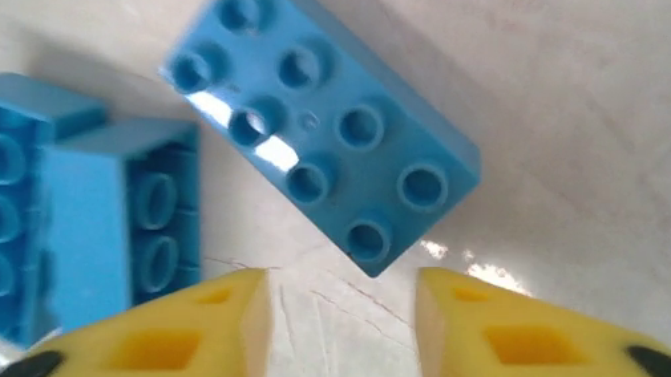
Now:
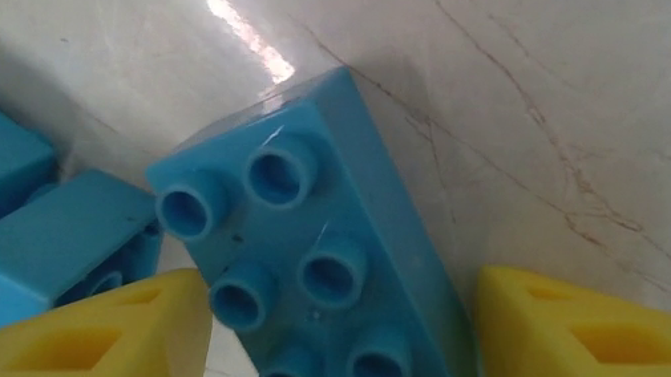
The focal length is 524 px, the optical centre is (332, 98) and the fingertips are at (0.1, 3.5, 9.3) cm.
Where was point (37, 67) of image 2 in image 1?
[81, 47]
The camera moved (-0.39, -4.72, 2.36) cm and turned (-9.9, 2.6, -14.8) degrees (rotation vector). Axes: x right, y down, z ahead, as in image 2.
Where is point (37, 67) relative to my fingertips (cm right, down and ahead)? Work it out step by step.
Match in image 1: (81, 47)
Lens distortion: small
With the camera's turn undone = (81, 47) rotated by (9.9, -2.6, 14.8) degrees = (75, -119)
Disparity in y = -119 - 67 = -186 px
Pixels from centre = -119 - 98 = -217 px
Depth = (focal length * move down - pixels from centre * move ahead) / disparity = (524 * (-4.72) - (-217) * 2.36) / (-186) = (-2473.28 - (-512.12)) / (-186) = -1961.16 / (-186) = 10.5 cm
Right of the camera = (x - centre x) * depth / focal length = (37 - 332) * 10.5 / 524 = -5.9 cm
Down from the camera = (y - centre y) * depth / focal length = (67 - 98) * 10.5 / 524 = -0.6 cm
From the fingertips = (right, down, depth) - fingertips = (-5.9, -0.6, 10.5) - (0.1, 3.5, 9.3) = (-6.0, -4.1, 1.2) cm
Between the fingers? no
